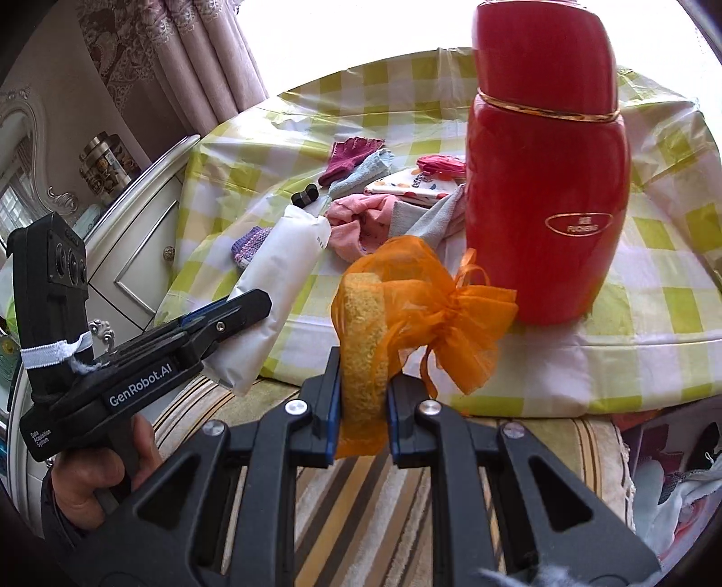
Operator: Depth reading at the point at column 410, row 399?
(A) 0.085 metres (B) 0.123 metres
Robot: A
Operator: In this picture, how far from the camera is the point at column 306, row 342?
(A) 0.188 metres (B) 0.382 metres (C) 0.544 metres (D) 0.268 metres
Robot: D
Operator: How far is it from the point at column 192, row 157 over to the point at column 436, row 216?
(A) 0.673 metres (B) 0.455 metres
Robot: B
